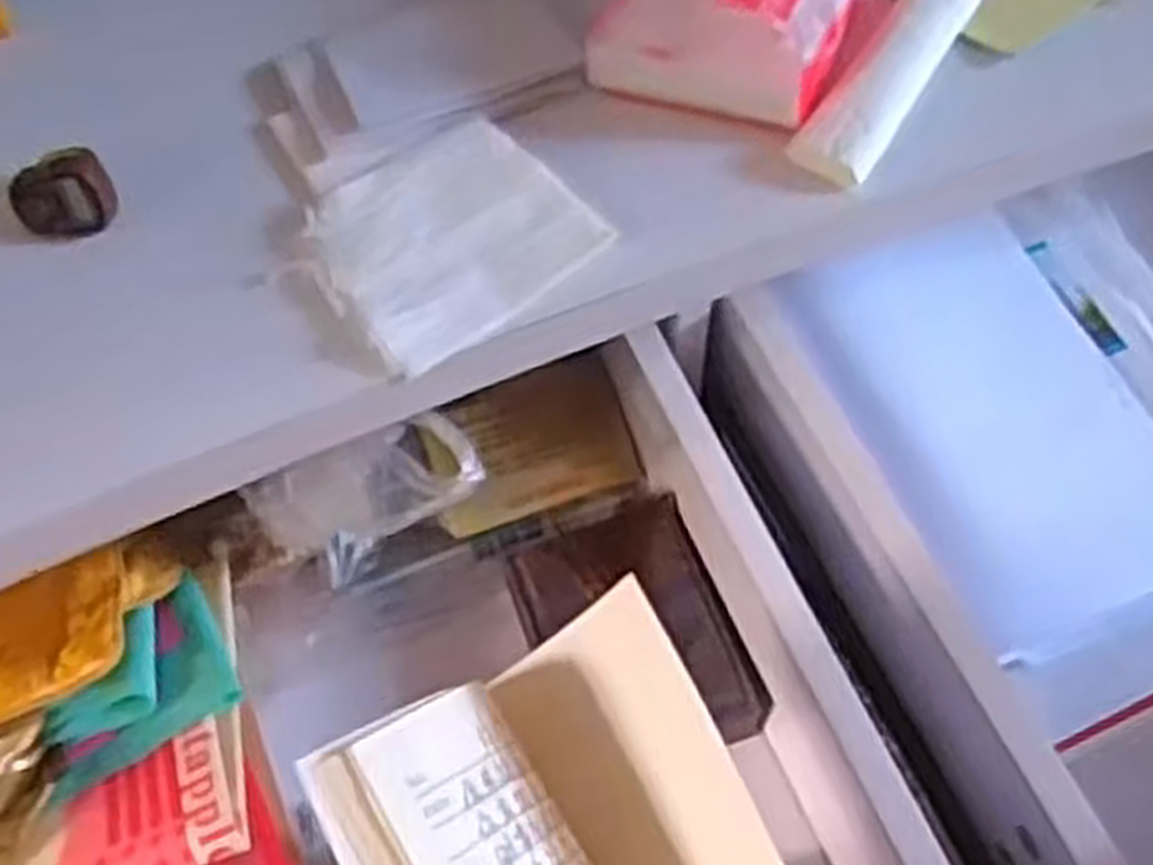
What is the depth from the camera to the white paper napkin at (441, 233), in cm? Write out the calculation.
Edge pixels: (339, 316), (540, 159)
Real span parallel to the image plane ~ 9.5 cm
Span in the image = sqrt((540 - 339)**2 + (316 - 159)**2) = 255 px
Focal length ~ 1290 px
Distance from the camera = focal length * real span / span in the image = 1290 * 9.5 / 255 = 48.1 cm
